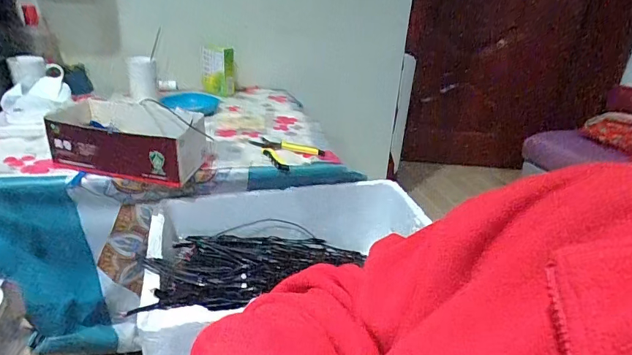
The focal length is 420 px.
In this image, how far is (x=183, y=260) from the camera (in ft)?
2.28

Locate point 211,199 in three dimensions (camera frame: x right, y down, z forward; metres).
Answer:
(-0.209, 0.043, 0.833)

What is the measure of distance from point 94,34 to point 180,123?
563 millimetres

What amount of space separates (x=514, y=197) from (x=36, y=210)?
0.78m

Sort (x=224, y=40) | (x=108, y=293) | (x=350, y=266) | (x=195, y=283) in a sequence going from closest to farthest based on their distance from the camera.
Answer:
1. (x=350, y=266)
2. (x=195, y=283)
3. (x=108, y=293)
4. (x=224, y=40)

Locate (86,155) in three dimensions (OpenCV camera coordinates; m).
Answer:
(-0.400, -0.039, 0.724)

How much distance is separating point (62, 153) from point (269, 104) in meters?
0.54

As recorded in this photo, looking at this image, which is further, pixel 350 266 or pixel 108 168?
pixel 108 168

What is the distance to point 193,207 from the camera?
82.9 centimetres

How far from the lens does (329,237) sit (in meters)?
0.92

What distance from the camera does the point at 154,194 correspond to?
78.4 centimetres

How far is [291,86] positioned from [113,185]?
0.54 metres

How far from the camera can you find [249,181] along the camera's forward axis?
825 millimetres

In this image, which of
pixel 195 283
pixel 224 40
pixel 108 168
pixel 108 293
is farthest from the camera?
pixel 224 40

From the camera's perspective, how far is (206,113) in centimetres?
111.1

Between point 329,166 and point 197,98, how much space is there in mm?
431

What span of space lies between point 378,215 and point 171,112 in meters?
0.48

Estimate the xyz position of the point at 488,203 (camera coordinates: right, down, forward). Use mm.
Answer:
(115, 17, 277)

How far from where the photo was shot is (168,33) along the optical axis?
1.11 meters

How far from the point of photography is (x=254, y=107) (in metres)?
1.10

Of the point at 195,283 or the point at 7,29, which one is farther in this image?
the point at 7,29

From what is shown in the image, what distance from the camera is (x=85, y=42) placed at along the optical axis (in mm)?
1114

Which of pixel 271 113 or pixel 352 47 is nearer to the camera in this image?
pixel 352 47
